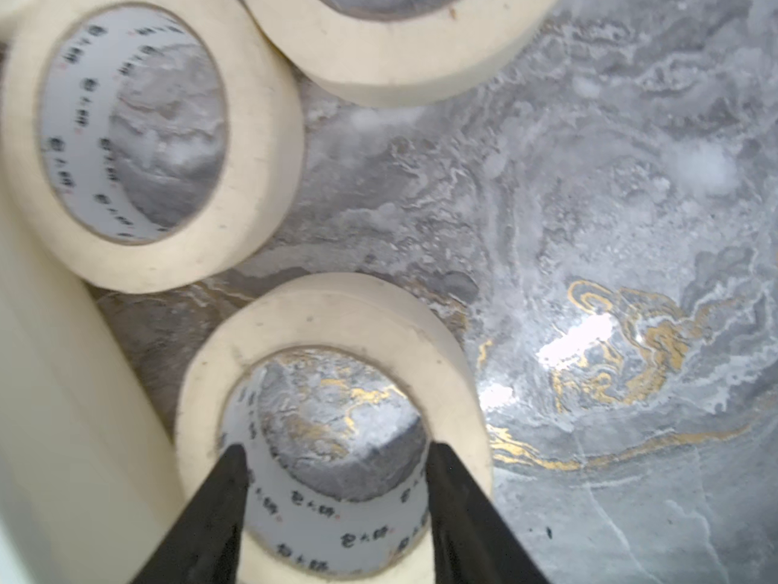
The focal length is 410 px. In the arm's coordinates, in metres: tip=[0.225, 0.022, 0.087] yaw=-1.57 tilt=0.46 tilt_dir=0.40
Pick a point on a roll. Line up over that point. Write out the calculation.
Roll: pixel (331, 316)
Going straight down, the gripper lands at: (379, 358)
Gap right in the picture ≈ -0.012 m
Gap up in the picture ≈ 0.024 m
Picture right, in the arm's axes = (cos(yaw), sin(yaw)) = (cos(-1.57), sin(-1.57)) = (0.001, -1.000)
Picture up, in the arm's axes = (-sin(yaw), cos(yaw)) = (1.000, 0.001)
Move = gap right × picture right + gap up × picture up = -0.012 × (0.001, -1.000) + 0.024 × (1.000, 0.001) = (0.024, 0.012) m
New position = tip + move = (0.225, 0.022) + (0.024, 0.012) = (0.249, 0.034) m
Distance to move = √(0.024² + 0.012²) = 0.027 m
Lined up before moving (within 0.02 m)? 0.027 ≥ 0.02, so no
